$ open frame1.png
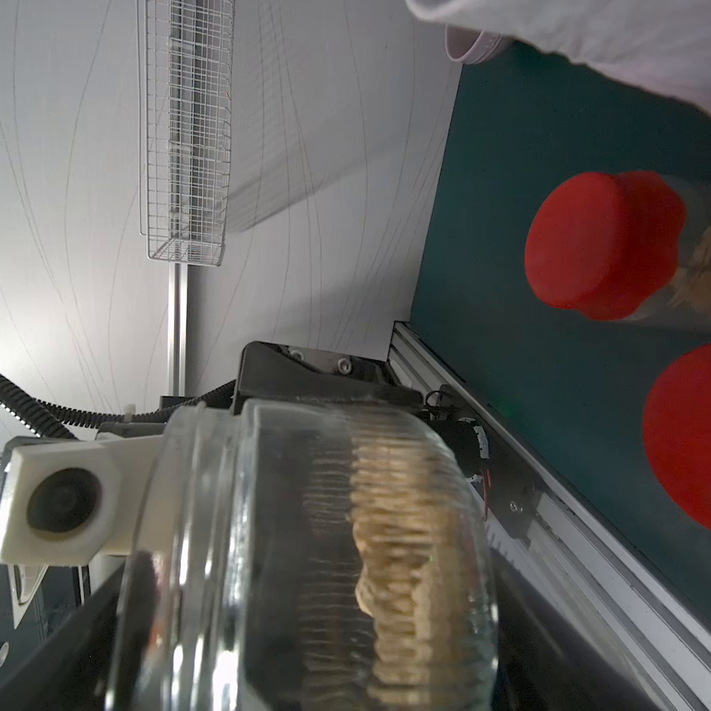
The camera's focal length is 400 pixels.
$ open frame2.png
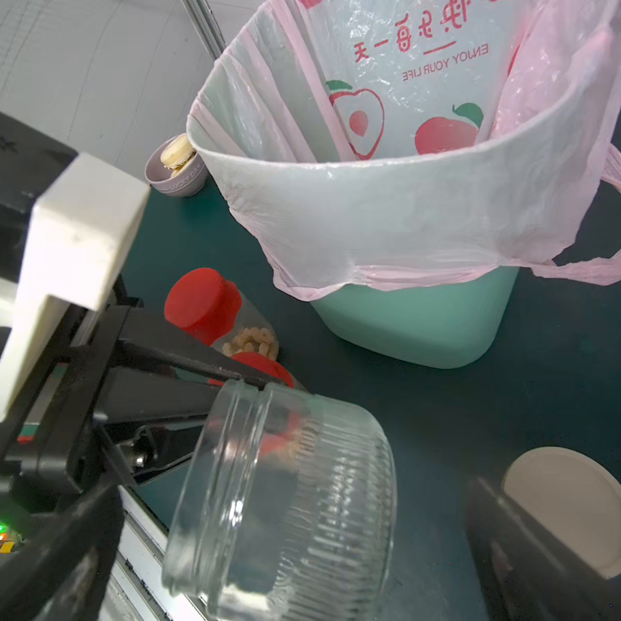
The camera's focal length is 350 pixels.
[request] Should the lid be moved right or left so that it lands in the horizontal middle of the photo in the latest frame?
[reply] right
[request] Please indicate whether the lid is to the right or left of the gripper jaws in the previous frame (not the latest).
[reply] right
